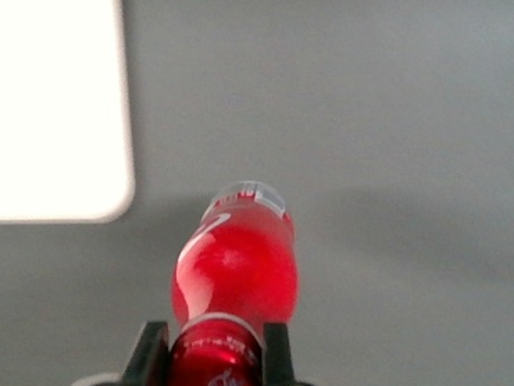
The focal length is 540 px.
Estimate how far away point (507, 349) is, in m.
0.447
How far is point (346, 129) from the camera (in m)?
0.429
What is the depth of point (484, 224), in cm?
43.2
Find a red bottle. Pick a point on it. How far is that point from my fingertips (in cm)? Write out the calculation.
Where the fingertips would meet: at (207, 352), depth ≈ 15.5 cm
Red bottle: at (236, 265), depth ≈ 19.3 cm
Ahead = object depth - fingertip depth = 19.3 - 15.5 = 3.8 cm
Right of the fingertips ≈ 0.8 cm
Down from the fingertips ≈ -1.8 cm
Straight-line distance = √(ahead² + right² + down²) = √(3.8² + 0.8² + (-1.8)²) = 4.3 cm
